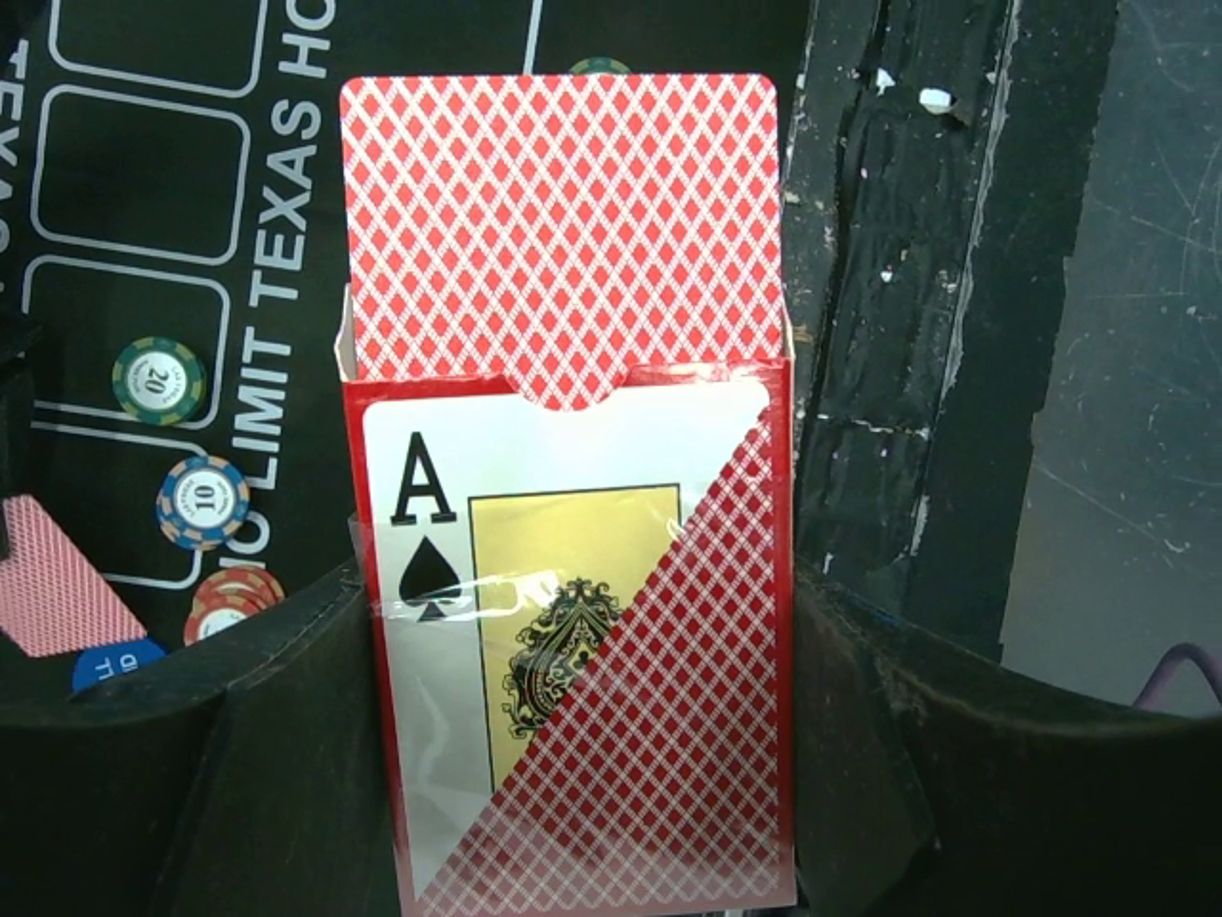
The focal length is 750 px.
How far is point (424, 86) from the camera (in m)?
0.105
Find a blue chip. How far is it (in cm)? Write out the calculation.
Location: (100, 658)
Edge pixels: (73, 674), (153, 644)
Apparent size = √((153 − 73)² + (674 − 644)²) = 85 px
Physical size ≈ 4.2 cm
Depth = focal length × physical size / apparent size = 750 × 4.2 / 85 = 37.1 cm
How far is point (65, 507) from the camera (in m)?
0.357
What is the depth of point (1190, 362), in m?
0.393
